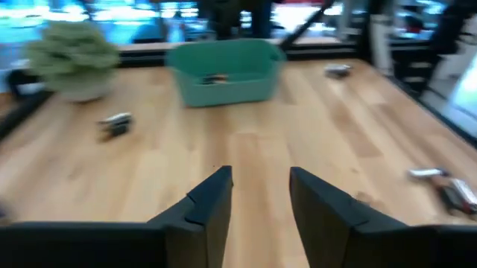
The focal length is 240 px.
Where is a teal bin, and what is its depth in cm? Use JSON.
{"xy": [246, 59], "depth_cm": 53.8}
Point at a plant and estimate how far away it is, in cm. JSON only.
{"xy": [73, 55], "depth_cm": 39.2}
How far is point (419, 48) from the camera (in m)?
0.63
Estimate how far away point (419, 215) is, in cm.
27.1
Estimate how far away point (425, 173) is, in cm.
31.2
